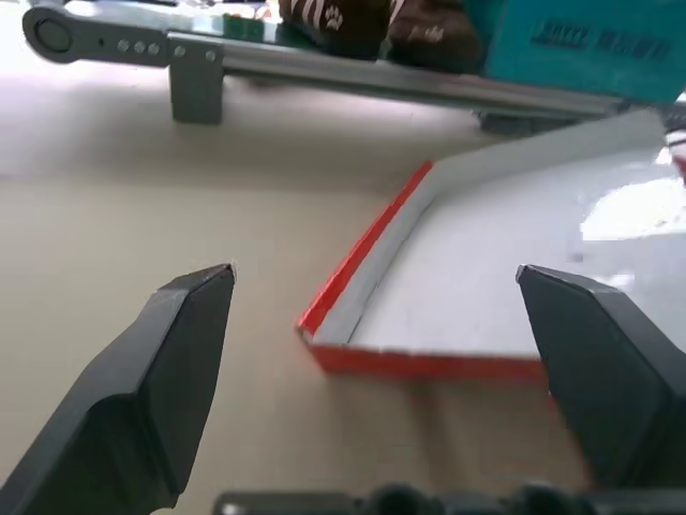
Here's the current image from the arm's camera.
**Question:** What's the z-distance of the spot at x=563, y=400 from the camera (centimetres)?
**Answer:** 8.4

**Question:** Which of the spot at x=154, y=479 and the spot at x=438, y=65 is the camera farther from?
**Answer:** spot at x=438, y=65

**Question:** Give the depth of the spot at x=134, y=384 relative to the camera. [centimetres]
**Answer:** 6.1

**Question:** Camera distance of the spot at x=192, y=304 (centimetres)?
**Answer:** 7.9

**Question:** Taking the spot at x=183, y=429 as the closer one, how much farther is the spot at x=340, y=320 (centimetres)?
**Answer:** 11.6

